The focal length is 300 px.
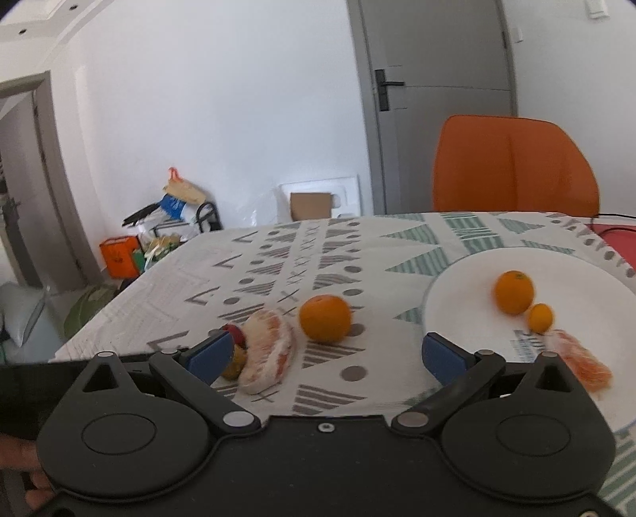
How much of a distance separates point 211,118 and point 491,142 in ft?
5.142

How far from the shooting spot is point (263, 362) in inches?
8.15

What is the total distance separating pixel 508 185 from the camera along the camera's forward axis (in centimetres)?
61.3

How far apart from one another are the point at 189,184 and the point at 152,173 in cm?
37.1

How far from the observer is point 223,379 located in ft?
0.691

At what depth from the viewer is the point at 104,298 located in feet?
6.174

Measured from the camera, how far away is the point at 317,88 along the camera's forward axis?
55.12 inches

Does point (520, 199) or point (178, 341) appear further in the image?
point (520, 199)

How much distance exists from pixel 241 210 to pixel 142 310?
1382 mm

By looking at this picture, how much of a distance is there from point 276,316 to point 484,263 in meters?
0.190

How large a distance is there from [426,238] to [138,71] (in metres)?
2.187

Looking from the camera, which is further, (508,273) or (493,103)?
(493,103)

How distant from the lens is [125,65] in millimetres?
1383

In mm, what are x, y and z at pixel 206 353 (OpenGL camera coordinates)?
(-46, -35, -103)

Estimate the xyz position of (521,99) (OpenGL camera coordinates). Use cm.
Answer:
(104.4, 87.9, -115.5)

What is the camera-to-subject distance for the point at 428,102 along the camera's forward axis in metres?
1.336

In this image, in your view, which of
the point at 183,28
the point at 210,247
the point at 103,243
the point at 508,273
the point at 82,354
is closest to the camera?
the point at 508,273

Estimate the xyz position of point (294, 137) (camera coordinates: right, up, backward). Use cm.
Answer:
(-18.1, 70.1, -155.3)

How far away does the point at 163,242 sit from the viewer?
1.769 meters

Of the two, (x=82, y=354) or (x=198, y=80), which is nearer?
(x=82, y=354)

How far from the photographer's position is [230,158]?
1660 millimetres

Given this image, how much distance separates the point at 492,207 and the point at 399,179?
1009mm

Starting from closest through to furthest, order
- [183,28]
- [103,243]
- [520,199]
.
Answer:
[520,199], [183,28], [103,243]
